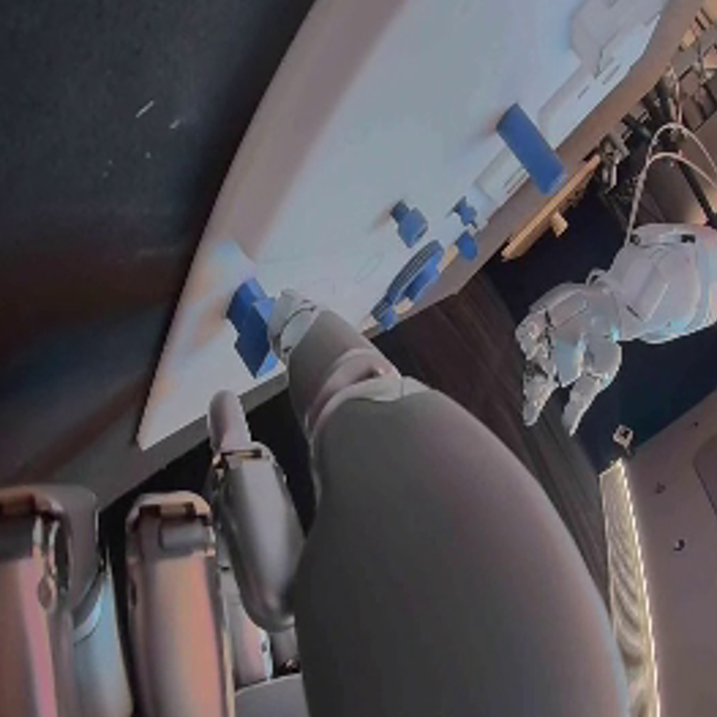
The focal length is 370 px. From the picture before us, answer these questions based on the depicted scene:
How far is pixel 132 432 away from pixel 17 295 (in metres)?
0.10

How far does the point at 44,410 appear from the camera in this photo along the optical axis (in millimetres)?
95

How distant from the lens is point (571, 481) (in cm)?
195.6

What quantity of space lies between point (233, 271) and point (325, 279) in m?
0.08

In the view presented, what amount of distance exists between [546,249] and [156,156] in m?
2.63

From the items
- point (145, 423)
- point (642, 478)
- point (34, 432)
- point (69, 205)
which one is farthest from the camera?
point (642, 478)

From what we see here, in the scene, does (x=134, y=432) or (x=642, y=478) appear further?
(x=642, y=478)

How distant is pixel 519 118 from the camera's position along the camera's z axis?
6.33 inches

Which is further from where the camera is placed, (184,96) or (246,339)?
(246,339)

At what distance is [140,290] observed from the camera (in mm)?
104

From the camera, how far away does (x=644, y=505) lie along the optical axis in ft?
6.48

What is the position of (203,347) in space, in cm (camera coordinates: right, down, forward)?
(-6.7, -0.6, 15.3)

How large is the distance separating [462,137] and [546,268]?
250.9cm

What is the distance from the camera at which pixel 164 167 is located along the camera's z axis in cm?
8.3

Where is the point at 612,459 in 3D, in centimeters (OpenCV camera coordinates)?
(213.6, 57.1, 263.1)

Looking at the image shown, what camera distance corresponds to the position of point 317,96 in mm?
86

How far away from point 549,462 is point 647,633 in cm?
88.2

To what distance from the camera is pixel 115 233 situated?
0.270 feet

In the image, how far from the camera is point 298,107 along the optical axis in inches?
3.50

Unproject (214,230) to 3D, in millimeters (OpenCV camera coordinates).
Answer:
(-44, -34, 110)

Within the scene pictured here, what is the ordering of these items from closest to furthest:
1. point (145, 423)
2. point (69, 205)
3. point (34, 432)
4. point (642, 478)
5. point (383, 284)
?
point (69, 205), point (34, 432), point (145, 423), point (383, 284), point (642, 478)

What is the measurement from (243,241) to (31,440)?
9.2 centimetres

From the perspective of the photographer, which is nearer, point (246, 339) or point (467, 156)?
point (246, 339)
